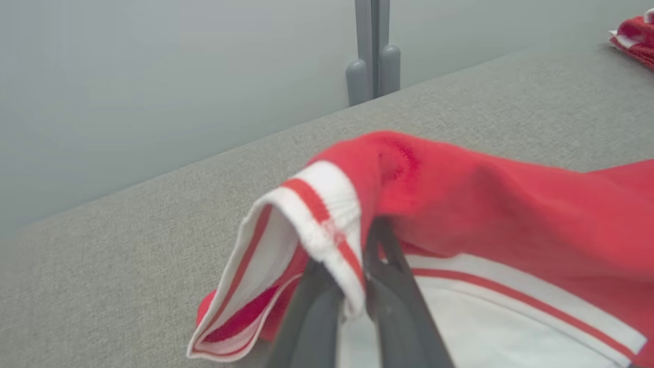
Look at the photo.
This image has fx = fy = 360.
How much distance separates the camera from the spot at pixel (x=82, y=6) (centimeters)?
The depth is 41.9 centimeters.
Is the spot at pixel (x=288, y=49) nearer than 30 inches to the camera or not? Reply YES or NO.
YES
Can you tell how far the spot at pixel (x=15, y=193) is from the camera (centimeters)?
I'd estimate 55.4 centimeters.
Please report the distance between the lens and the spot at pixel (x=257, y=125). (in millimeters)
It's about 633 millimeters away.
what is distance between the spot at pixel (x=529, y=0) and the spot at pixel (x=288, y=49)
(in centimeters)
About 50.1 centimeters, straight-line.
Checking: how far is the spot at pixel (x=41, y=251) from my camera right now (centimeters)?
Depth: 29.5 centimeters.
